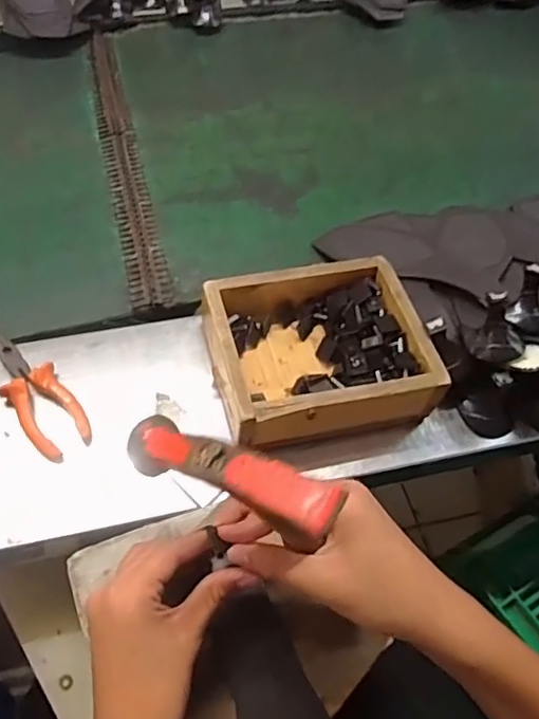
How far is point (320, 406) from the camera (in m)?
0.505
